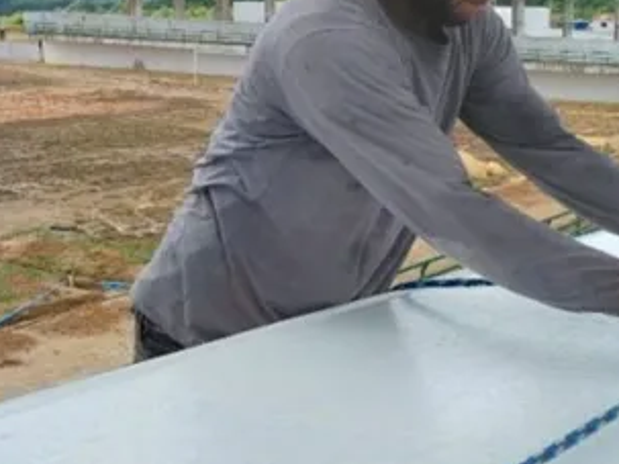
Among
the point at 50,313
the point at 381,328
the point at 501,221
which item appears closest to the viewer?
the point at 501,221

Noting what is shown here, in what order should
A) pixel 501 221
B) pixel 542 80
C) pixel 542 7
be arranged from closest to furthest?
pixel 501 221 < pixel 542 80 < pixel 542 7

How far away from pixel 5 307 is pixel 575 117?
2167 centimetres

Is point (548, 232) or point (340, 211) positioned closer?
point (548, 232)

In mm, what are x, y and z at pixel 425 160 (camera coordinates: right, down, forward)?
(179, -110, 2001)

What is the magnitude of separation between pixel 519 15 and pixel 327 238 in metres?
40.2

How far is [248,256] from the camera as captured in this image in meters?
2.49

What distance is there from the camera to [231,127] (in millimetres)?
2439

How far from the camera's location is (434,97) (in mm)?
2416

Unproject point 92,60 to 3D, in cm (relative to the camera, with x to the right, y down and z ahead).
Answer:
(-804, -640, 4967)

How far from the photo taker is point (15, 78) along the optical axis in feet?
144

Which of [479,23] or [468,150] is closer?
[479,23]

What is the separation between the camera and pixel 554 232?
6.58 ft

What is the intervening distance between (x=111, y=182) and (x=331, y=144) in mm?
22085

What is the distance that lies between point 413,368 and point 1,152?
86.8 ft

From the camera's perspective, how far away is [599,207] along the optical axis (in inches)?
106

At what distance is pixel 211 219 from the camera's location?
250cm

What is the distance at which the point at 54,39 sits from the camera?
50206 millimetres

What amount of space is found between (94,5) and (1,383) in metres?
50.8

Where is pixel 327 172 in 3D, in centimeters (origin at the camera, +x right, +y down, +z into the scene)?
(3, -11, 235)

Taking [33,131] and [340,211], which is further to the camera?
[33,131]

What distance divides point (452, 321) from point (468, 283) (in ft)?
0.99

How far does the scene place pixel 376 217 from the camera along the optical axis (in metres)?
2.45
